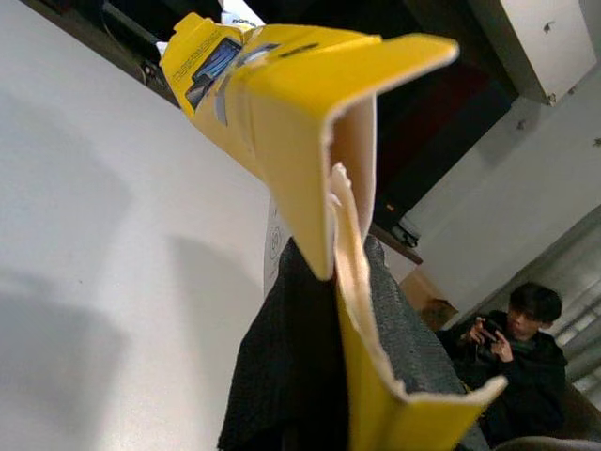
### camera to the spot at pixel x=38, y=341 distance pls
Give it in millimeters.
195 mm

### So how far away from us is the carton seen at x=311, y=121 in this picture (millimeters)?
68 mm

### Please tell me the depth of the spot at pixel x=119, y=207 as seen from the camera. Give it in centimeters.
32.7 cm

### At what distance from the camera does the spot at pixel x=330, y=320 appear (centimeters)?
6.7 cm

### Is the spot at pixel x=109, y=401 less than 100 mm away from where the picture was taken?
no

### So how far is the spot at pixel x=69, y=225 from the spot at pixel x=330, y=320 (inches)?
10.5 in

